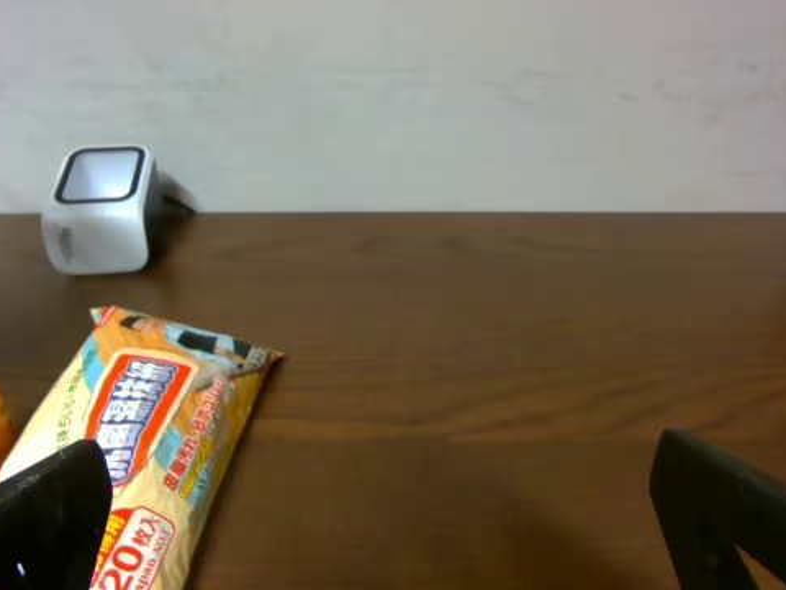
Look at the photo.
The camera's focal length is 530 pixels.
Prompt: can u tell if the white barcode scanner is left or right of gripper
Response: left

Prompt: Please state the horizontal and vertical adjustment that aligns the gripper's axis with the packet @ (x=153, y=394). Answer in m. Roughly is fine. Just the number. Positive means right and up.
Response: -0.11, -0.09

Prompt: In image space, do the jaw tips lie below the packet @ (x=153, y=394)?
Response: yes

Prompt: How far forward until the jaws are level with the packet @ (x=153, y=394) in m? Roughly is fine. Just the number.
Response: 0.15

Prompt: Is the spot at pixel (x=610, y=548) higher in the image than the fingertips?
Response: no

